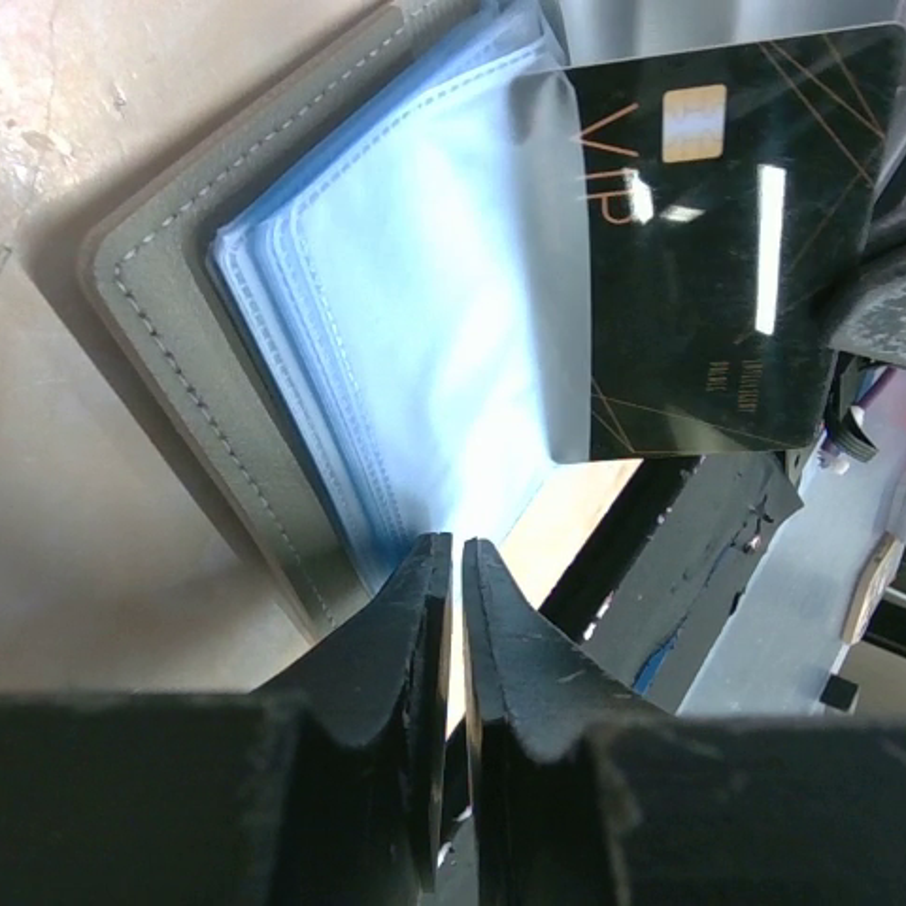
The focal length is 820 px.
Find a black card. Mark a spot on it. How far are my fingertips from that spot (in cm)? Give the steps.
Where the fingertips would meet: pixel (449, 559), depth ≈ 14.9 cm
Black card: pixel (733, 136), depth ≈ 12.8 cm
Ahead = object depth − fingertip depth = 12.8 − 14.9 = -2.1 cm
Right of the fingertips ≈ 4.5 cm
Down from the fingertips ≈ -6.9 cm
Straight-line distance = √(ahead² + right² + down²) = √((-2.1)² + 4.5² + (-6.9)²) = 8.5 cm
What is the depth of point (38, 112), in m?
0.082
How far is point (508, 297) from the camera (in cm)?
14.0
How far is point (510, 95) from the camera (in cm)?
12.0
